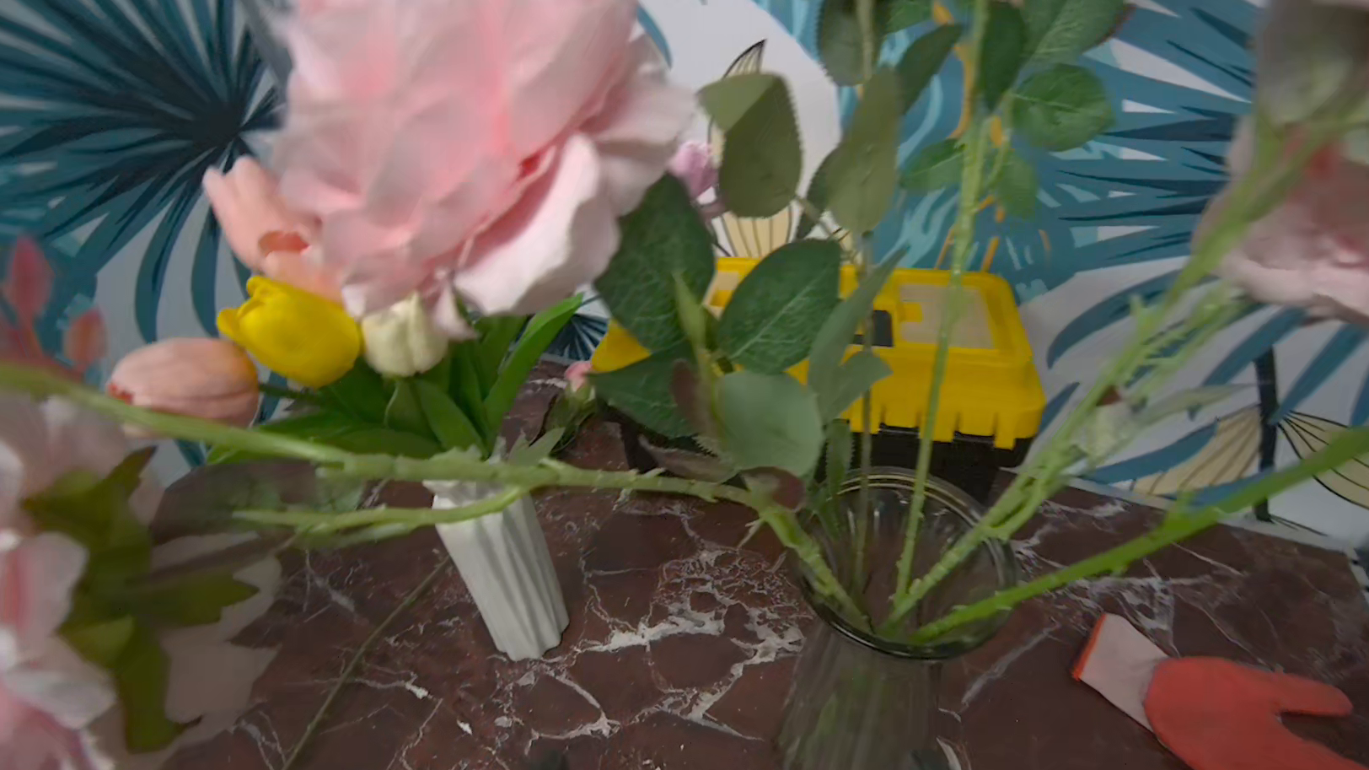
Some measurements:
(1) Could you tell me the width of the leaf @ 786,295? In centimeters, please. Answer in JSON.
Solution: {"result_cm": 2.5}
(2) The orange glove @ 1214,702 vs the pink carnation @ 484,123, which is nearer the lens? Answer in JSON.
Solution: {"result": "pink carnation"}
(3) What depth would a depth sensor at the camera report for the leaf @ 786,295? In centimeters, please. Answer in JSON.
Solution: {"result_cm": 15.4}
